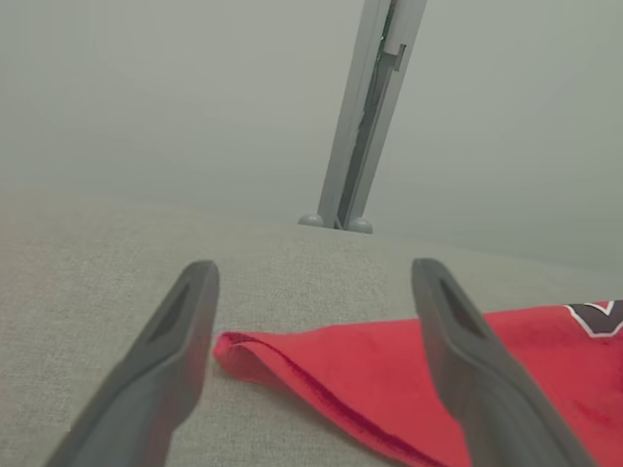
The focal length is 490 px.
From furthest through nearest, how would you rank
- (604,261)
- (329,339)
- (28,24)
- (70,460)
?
(604,261), (28,24), (329,339), (70,460)

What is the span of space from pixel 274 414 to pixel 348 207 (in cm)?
54.5

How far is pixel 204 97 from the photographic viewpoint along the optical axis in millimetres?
647

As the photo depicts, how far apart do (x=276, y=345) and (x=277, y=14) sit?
485 millimetres

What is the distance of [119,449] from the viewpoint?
2.44 inches

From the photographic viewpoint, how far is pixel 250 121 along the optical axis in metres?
0.666

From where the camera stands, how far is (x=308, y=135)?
0.680 m

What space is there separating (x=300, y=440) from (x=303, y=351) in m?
0.043

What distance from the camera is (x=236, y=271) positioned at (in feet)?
1.116

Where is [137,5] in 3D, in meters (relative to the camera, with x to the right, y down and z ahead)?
(-0.210, -0.275, 0.589)

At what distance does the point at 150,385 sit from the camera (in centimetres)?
7.2

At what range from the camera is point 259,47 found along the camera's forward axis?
2.029 ft

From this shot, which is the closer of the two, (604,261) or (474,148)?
(474,148)

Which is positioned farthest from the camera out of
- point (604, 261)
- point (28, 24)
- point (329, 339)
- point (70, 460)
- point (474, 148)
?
point (604, 261)

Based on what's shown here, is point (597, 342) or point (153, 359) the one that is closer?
point (153, 359)

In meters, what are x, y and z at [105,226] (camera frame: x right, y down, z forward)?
(-0.155, -0.006, 0.368)

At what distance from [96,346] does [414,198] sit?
1.876ft

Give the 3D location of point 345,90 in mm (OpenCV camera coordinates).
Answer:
(45, -192, 652)

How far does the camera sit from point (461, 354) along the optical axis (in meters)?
0.076

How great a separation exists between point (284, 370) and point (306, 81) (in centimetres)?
48.8

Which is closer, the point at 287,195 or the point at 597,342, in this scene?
the point at 597,342

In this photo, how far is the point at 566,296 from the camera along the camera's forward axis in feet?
1.323

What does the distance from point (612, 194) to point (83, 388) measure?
78.6cm
